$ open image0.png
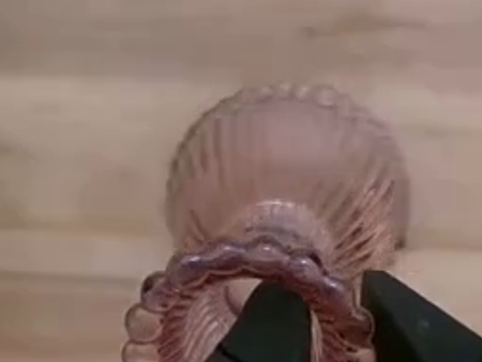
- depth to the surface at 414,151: 6.7 inches
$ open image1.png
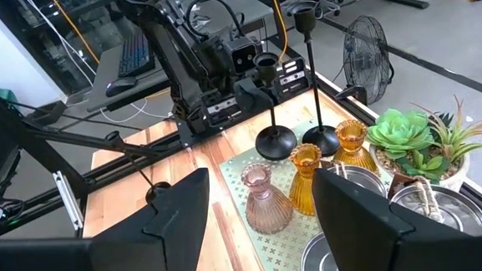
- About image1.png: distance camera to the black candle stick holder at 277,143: 17.7 inches
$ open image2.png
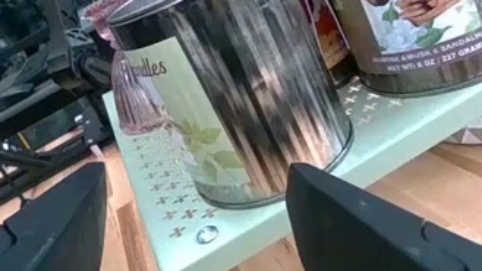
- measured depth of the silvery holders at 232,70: 6.9 inches
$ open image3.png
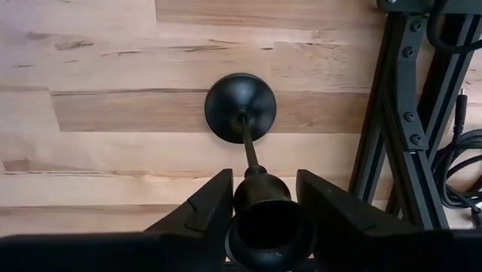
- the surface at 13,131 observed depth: 9.4 inches
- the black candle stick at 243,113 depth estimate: 8.9 inches
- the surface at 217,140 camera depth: 10.0 inches
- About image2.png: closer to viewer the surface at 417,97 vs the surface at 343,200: the surface at 343,200
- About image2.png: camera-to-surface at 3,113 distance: 42.1 inches
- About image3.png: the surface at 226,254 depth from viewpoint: 3.4 inches
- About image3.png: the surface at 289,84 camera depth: 9.3 inches
